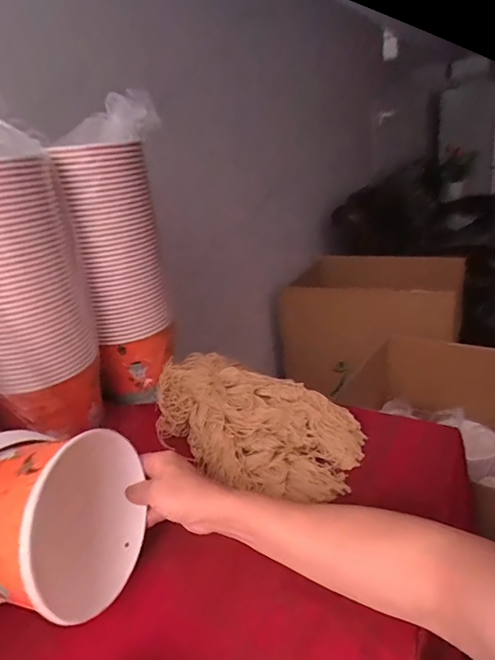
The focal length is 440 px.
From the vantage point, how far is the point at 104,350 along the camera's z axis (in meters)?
0.75

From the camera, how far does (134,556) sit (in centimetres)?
46.4

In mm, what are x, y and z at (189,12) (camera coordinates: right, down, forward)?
(-77, -416, 577)

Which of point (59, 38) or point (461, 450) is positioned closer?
point (461, 450)

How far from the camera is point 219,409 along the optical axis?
622 mm

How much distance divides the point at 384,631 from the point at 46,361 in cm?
50.5

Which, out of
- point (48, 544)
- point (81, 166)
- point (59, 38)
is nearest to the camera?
point (48, 544)

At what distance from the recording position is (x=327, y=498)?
52.4cm

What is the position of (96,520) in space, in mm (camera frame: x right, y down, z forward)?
(-169, 214, 494)

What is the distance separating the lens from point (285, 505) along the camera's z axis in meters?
0.43

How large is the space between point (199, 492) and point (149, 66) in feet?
2.13

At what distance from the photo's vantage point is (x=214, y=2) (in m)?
0.53

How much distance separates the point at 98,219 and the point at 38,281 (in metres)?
0.14

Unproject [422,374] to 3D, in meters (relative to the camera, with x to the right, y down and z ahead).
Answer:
(0.506, 0.128, 1.272)

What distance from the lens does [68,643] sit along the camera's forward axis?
405mm

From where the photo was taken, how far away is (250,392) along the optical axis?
64.8cm

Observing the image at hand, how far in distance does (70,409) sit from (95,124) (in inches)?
17.87

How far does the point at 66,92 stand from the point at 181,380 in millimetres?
580

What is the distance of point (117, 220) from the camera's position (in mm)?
666

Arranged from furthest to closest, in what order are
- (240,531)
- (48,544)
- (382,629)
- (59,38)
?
(59,38), (48,544), (240,531), (382,629)

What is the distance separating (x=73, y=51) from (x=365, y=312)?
121.4 centimetres

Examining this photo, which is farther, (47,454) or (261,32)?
(261,32)

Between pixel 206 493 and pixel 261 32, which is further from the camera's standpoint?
pixel 261 32
